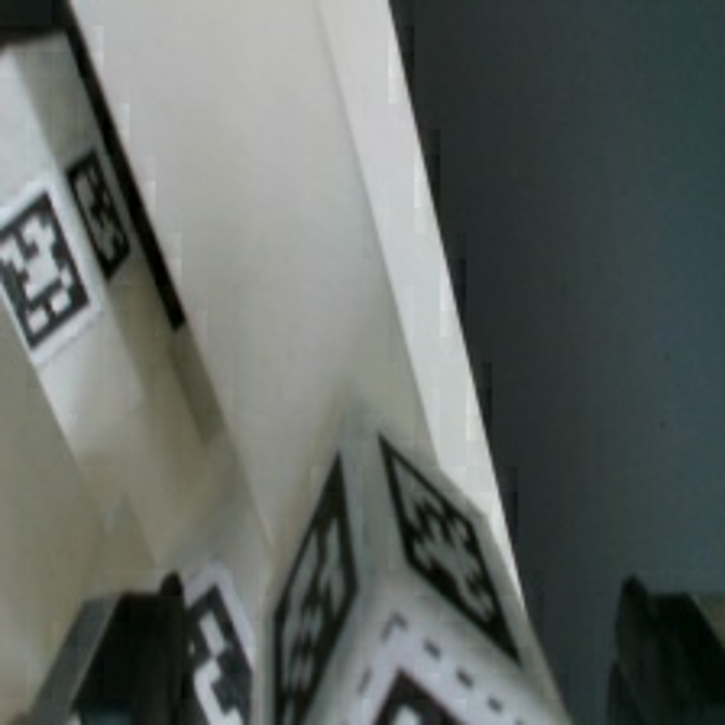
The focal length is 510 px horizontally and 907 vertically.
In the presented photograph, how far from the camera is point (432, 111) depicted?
17.8cm

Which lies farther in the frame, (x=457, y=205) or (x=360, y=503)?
(x=457, y=205)

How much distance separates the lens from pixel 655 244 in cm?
20.1

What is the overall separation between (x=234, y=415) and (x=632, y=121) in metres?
0.168

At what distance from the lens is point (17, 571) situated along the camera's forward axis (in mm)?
92

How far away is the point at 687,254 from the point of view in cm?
20.4

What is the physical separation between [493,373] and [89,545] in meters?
0.143

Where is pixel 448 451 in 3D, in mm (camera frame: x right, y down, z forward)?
(27, 18, 168)

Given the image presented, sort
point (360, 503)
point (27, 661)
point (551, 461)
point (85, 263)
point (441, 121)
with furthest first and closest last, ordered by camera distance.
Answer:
point (551, 461) → point (441, 121) → point (85, 263) → point (27, 661) → point (360, 503)

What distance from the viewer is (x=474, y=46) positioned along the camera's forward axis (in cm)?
17.6

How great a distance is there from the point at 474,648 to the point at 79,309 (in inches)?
5.22

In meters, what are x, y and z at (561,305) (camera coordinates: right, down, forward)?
(0.076, -0.011, 0.200)

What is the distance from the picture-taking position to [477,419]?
0.168 m

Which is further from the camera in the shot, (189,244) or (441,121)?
(441,121)

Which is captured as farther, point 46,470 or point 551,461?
point 551,461

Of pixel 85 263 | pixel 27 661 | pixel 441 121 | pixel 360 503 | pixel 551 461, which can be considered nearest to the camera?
pixel 360 503

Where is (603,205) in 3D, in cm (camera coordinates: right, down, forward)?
(9.0, -3.2, 19.5)

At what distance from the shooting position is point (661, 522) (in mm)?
227

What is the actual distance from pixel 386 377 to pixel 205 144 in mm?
37

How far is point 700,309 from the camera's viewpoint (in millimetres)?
209

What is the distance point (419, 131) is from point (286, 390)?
108mm

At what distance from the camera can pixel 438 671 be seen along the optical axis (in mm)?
62
